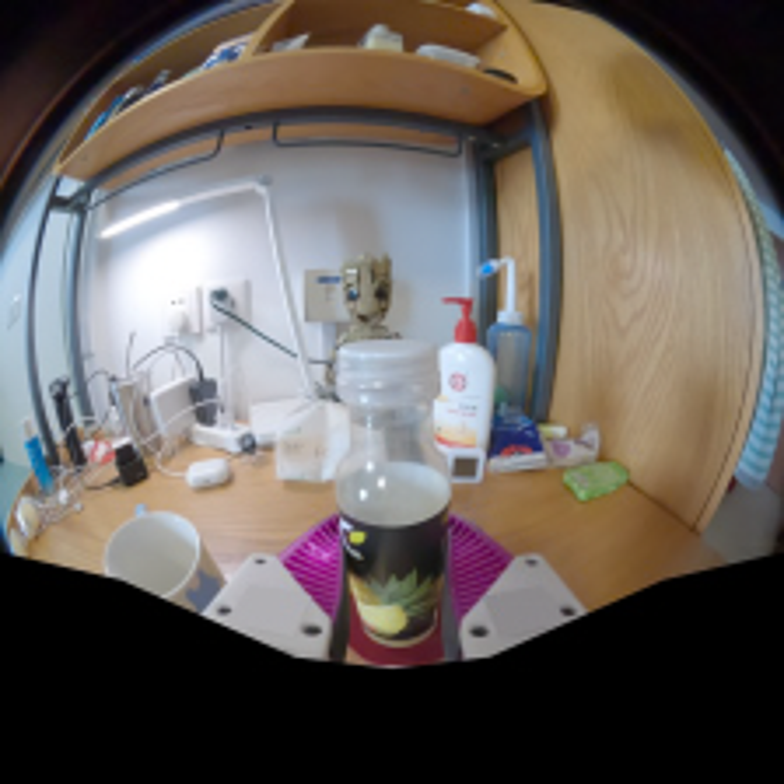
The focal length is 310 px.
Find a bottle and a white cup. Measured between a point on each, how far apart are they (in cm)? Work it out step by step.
Bottle: at (393, 488), depth ≈ 9.7 cm
White cup: at (162, 554), depth ≈ 14.3 cm
Gap across the image ≈ 18.6 cm
Depth gap = 14.3 − 9.7 = 4.6 cm
Total distance = √(gap across the image² + depth gap²) = √(18.6² + 4.6²) = 19.2 cm
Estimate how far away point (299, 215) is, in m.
0.448
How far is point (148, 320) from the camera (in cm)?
41.1
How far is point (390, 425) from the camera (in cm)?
9.6
